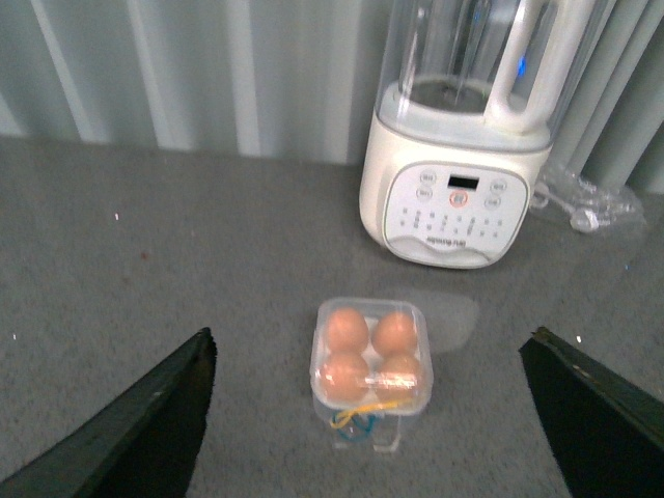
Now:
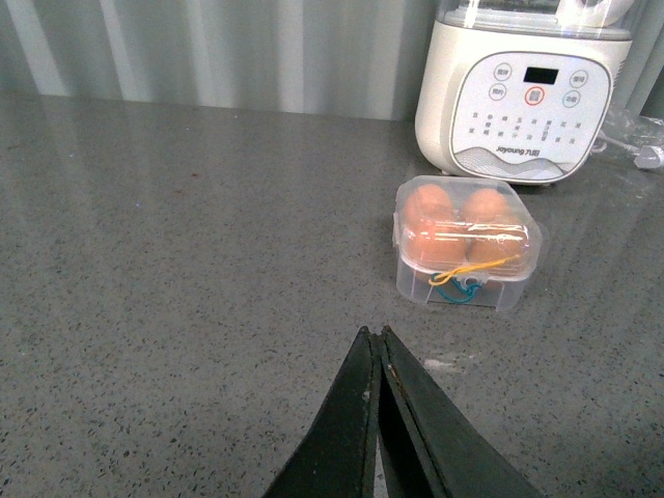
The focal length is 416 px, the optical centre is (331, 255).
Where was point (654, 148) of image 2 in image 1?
[587, 213]
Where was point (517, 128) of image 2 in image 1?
[444, 224]
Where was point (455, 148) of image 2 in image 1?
[389, 237]
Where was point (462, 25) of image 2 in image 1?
[392, 127]
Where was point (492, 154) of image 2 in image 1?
[422, 243]
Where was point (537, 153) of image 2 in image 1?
[464, 244]
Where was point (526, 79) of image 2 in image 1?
[450, 185]
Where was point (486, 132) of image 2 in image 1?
[415, 225]
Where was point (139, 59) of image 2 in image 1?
[94, 105]
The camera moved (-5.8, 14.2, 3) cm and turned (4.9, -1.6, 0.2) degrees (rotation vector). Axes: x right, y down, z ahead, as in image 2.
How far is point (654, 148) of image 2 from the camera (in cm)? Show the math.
In image 1: (587, 213)
Lens distortion: small
Corrected for the turn = (587, 213) rotated by (-4.9, 1.6, -0.2) degrees = (602, 247)
Parallax in y = 247 − 148 = 99 px
Pixels from centre = 247 − 255 = -8 px
Depth = (focal length × move down − pixels from centre × move ahead) ÷ parallax = (416 × 14.2 − (-8) × 3) ÷ 99 = (5907.2 − (-24)) ÷ 99 = 5931.2 ÷ 99 = 59.9 cm
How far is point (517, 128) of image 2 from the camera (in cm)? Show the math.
In image 1: (444, 224)
Lens distortion: small
Corrected for the turn = (444, 224) rotated by (-4.9, 1.6, -0.2) degrees = (456, 259)
Parallax in y = 259 − 128 = 131 px
Pixels from centre = 259 − 255 = 4 px
Depth = (focal length × move down − pixels from centre × move ahead) ÷ parallax = (416 × 14.2 − 4 × 3) ÷ 131 = (5907.2 − 12) ÷ 131 = 5895.2 ÷ 131 = 45.0 cm
